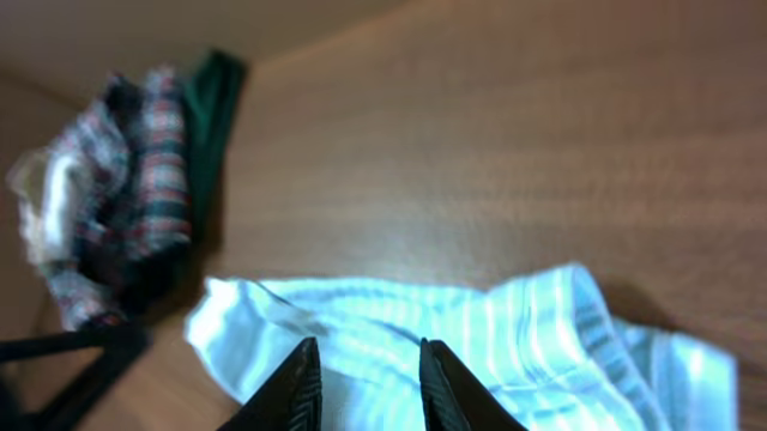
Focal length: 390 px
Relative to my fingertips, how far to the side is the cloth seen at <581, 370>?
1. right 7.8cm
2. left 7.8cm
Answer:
1.
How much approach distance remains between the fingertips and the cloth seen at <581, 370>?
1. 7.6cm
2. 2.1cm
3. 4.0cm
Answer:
3.
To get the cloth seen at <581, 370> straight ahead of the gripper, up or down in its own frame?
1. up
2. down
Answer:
2.
